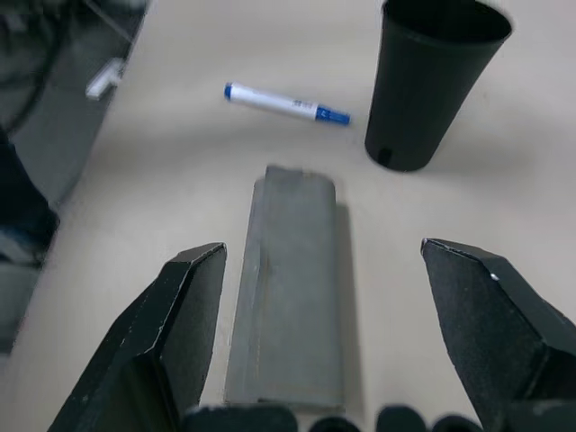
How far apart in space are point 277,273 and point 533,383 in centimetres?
14.4

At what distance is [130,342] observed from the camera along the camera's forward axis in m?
0.061

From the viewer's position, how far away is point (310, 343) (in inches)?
6.94

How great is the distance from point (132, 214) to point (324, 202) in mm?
141

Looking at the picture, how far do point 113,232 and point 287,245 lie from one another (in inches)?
5.10

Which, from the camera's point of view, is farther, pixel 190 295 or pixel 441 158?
pixel 441 158

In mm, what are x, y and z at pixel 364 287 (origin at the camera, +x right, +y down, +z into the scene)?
(51, 43, 224)

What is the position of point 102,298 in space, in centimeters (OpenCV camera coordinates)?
(-11.3, 4.9, 21.9)

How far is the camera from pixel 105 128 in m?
0.320

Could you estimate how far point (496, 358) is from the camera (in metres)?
0.069

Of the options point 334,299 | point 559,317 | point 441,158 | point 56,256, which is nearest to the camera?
point 559,317

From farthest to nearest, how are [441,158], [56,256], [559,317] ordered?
1. [441,158]
2. [56,256]
3. [559,317]

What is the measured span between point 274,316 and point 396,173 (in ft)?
0.537

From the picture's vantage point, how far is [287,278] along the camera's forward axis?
195mm

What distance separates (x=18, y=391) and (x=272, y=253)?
0.503 feet

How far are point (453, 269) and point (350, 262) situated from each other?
14.9 cm

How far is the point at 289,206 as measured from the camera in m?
0.226

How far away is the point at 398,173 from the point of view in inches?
11.17

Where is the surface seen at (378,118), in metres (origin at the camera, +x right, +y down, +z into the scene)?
(0.071, -0.076, 0.264)

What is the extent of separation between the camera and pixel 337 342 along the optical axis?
181mm

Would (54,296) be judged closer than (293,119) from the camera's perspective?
Yes

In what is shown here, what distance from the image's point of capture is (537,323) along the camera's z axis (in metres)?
0.061

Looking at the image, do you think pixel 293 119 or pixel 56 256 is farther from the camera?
pixel 293 119
